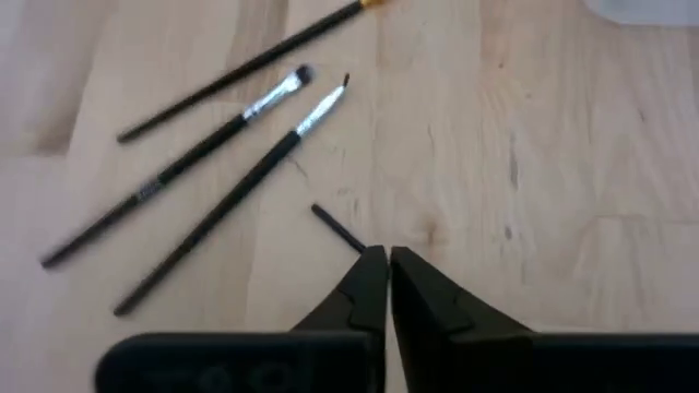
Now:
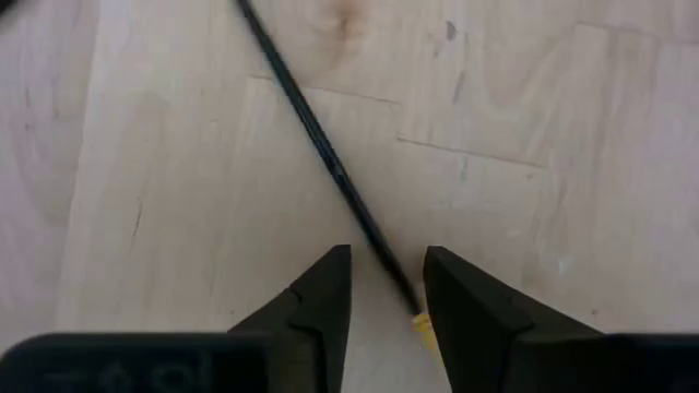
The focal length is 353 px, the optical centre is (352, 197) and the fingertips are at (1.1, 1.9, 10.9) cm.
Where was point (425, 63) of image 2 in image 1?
[495, 259]
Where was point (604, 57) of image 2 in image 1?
[623, 239]
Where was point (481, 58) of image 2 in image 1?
[534, 250]
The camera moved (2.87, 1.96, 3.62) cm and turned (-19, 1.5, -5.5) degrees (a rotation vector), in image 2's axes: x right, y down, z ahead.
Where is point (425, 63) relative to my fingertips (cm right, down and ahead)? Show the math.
Match in image 1: (495, 259)
Lens distortion: small
With the camera's turn undone = (495, 259) rotated by (19, -1.5, 5.5) degrees = (482, 154)
Shift in y = 154 - 63 = 91 px
Pixels from centre = 154 - 197 = -43 px
Depth = (focal length · move down - pixels from centre · move ahead) / shift = (353 · 1.96 - (-43) · 3.62) / 91 = (691.88 - (-155.66)) / 91 = 847.54 / 91 = 9.3 cm
Right of the camera = (x - centre x) · depth / focal length = (425 - 352) · 9.3 / 353 = 1.9 cm
Down from the camera = (y - centre y) · depth / focal length = (63 - 197) · 9.3 / 353 = -3.5 cm
Offset = (right, down, depth) - fingertips = (1.9, -3.5, 9.3) - (1.1, 1.9, 10.9) = (0.8, -5.4, -1.6) cm
Between the fingers? no
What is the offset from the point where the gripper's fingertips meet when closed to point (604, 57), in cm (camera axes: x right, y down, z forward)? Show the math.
Match in image 1: (623, 239)
Lens distortion: small
With the camera's turn undone = (623, 239) rotated by (19, -1.5, 5.5) degrees = (610, 146)
Shift in y = 146 - 57 = 89 px
Pixels from centre = 146 - 197 = -51 px
Depth = (focal length · move down - pixels from centre · move ahead) / shift = (353 · 1.96 - (-51) · 3.62) / 89 = (691.88 - (-184.62)) / 89 = 876.5 / 89 = 9.8 cm
Right of the camera ≈ 7.2 cm
Down from the camera ≈ -4.0 cm
Offset = (right, down, depth) - fingertips = (7.2, -4.0, 9.8) - (1.1, 1.9, 10.9) = (6.1, -5.9, -1.1) cm
Between the fingers? no
